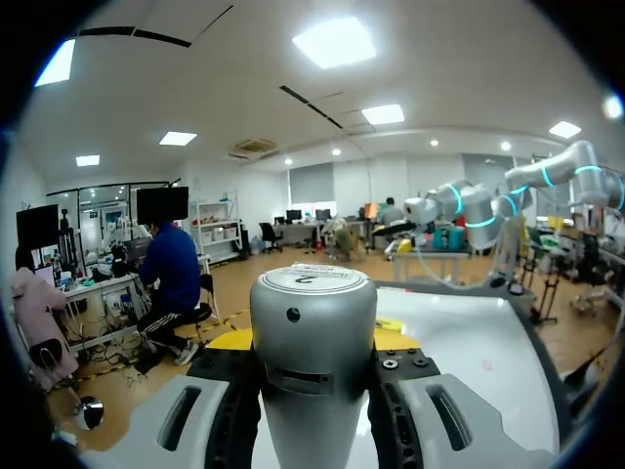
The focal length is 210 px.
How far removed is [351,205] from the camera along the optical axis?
524.4cm

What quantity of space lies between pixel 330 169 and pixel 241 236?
9.601 ft

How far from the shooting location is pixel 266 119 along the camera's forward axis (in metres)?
2.84

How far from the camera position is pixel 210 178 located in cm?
438.7

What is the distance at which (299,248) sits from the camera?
591.5 centimetres

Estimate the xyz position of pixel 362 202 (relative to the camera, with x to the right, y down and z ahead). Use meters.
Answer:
(1.145, -0.995, 5.100)

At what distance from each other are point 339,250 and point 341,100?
2.85 meters

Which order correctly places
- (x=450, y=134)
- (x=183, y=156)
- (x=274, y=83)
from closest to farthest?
(x=274, y=83), (x=450, y=134), (x=183, y=156)

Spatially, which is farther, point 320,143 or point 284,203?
point 284,203

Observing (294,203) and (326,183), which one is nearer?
(326,183)

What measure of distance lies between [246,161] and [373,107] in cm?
368.1

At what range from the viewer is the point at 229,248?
475.0 centimetres

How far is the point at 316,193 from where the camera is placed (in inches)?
220.69

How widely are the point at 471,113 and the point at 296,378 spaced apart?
3872mm

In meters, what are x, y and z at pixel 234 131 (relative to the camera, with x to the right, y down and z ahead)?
(-1.464, -1.959, 3.079)

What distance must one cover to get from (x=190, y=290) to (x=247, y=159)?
14.574 feet

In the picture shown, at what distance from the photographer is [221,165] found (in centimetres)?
457.1

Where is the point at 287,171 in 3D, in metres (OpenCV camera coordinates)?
(-0.900, -2.121, 5.931)

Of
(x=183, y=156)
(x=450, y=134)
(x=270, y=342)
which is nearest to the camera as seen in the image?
(x=270, y=342)

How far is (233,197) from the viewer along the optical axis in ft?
16.14

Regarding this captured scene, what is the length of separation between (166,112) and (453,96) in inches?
155.65

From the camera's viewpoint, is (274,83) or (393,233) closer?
(393,233)

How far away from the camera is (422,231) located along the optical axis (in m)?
0.52
